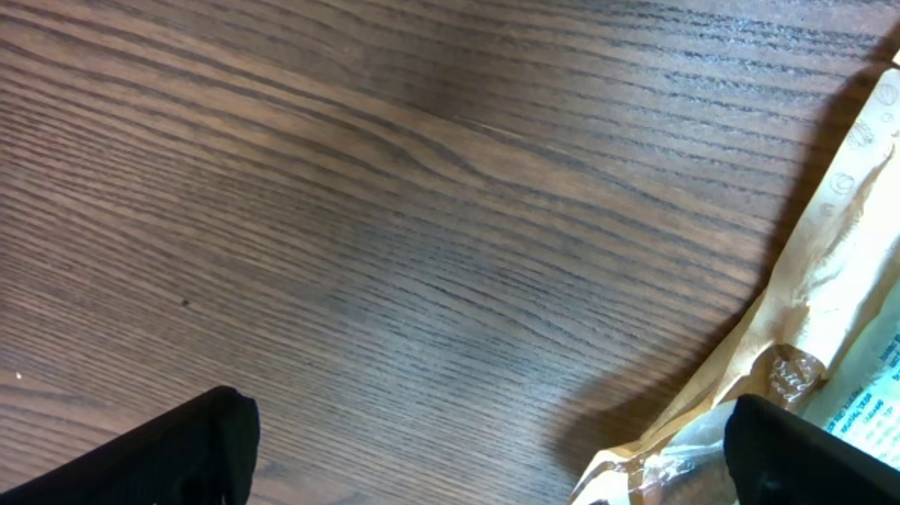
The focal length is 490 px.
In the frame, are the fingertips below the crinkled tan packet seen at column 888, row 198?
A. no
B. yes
B
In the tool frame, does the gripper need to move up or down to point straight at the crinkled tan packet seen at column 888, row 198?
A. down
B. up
B
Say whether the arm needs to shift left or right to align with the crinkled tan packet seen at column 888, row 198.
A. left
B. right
B
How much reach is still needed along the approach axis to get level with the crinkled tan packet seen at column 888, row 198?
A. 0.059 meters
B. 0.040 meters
A
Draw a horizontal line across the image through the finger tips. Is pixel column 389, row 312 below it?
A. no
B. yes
A
